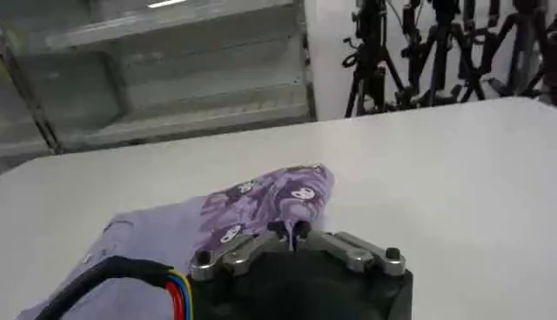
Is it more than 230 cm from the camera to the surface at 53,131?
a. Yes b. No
b. No

